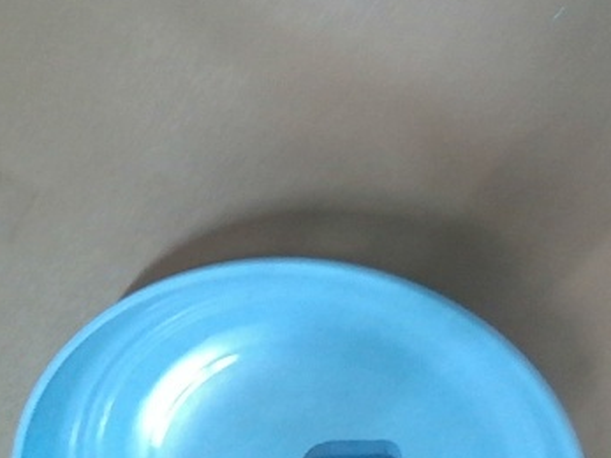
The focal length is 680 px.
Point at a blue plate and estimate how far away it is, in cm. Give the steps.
Pixel: (228, 369)
Opposite edges: (20, 427), (564, 414)
Apparent size = sqrt((564 - 20)^2 + (427 - 414)^2) = 544 px
True size: about 17.9 cm
Depth = focal length * true size / apparent size = 680 * 17.9 / 544 = 22.4 cm
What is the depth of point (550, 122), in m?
0.211
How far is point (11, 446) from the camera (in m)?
0.256
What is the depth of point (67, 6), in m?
0.205
